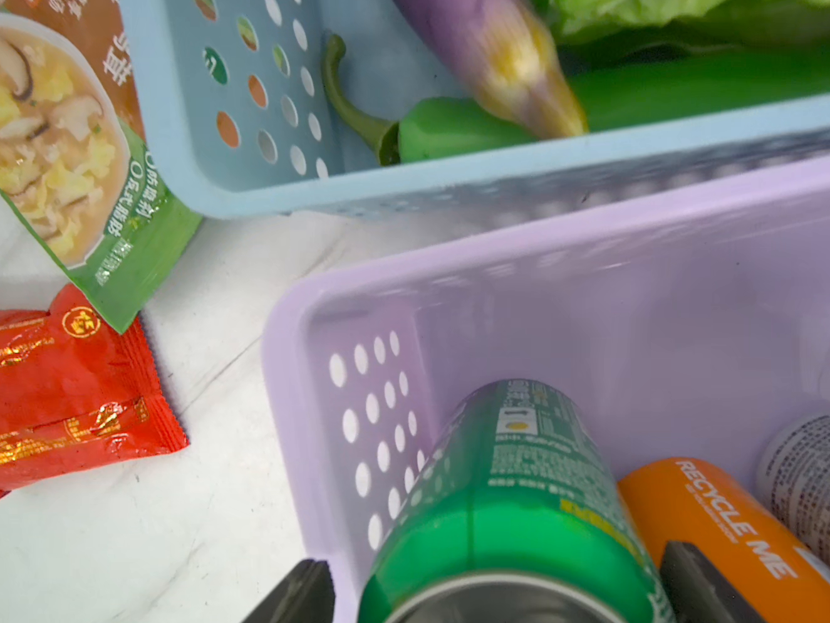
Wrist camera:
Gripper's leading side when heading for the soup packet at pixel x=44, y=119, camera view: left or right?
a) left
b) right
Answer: a)
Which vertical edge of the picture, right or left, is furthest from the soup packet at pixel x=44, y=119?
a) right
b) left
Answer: a)
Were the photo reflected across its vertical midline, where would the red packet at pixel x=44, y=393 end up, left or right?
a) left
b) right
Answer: b)
